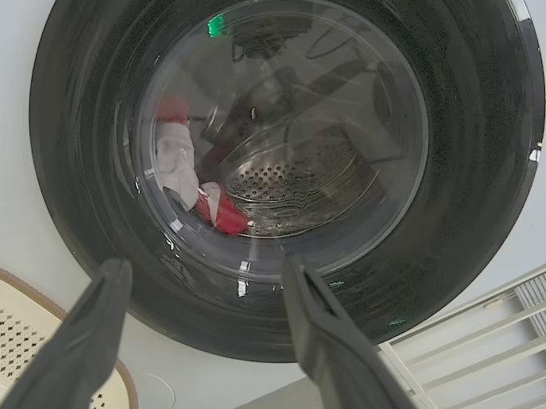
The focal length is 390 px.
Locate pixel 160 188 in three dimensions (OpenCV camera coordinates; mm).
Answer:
(-127, -18, 430)

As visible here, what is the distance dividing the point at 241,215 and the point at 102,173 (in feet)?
0.609

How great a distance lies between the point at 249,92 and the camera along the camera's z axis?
41.6cm

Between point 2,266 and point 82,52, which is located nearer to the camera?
point 82,52

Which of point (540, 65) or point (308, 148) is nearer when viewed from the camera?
point (540, 65)

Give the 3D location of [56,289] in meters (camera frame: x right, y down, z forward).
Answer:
(-0.264, 0.105, 0.446)

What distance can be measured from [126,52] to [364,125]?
243 millimetres

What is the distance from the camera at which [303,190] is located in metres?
0.467

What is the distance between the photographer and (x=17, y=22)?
0.294 metres

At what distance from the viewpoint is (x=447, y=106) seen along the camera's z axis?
362mm

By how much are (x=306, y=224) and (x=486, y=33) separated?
0.254 meters

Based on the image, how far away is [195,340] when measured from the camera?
17.21 inches

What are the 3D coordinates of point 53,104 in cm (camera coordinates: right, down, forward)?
(-18.5, -8.5, 30.6)

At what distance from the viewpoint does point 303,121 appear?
16.93 inches

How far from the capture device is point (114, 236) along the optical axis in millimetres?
377

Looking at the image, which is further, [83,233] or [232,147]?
[232,147]

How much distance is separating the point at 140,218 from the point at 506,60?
0.350m

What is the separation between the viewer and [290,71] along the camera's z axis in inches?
15.68

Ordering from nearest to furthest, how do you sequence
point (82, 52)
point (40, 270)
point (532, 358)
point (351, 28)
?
point (82, 52), point (351, 28), point (40, 270), point (532, 358)

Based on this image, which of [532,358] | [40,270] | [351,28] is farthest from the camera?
[532,358]

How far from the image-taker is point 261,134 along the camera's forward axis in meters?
0.444

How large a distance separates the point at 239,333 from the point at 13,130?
0.318 meters

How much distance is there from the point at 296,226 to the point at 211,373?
237 millimetres
